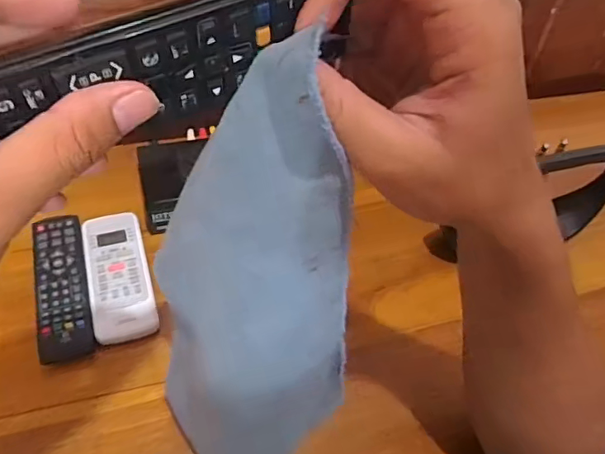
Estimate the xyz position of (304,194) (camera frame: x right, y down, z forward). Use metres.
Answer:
(0.001, -0.013, 0.206)

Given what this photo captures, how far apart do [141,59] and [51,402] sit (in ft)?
1.11

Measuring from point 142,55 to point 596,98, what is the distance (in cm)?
81.2

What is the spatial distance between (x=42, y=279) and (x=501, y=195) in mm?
387

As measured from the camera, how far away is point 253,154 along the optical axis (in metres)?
0.20

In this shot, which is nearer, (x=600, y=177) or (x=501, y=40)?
(x=501, y=40)

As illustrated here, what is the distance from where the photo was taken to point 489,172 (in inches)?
7.64

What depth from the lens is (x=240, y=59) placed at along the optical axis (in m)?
0.18

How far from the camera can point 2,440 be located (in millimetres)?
370

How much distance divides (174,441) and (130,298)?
0.409ft

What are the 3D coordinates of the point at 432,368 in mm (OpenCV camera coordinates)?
(118, 129, 473)

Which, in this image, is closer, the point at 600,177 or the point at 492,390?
the point at 492,390

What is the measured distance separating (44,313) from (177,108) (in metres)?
0.31

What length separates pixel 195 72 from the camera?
17.4cm

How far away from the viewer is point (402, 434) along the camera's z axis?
41.0cm

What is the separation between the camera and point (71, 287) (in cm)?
43.4

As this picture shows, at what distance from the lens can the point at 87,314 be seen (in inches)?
16.67

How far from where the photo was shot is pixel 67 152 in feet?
0.48

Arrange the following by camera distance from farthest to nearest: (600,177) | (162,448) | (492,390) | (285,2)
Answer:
(600,177) → (162,448) → (492,390) → (285,2)

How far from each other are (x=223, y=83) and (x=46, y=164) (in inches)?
2.77

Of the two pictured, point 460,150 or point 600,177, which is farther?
point 600,177

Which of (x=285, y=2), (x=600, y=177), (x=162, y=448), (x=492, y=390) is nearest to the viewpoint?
(x=285, y=2)

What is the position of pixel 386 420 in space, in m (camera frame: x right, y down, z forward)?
(0.067, 0.155, 0.415)
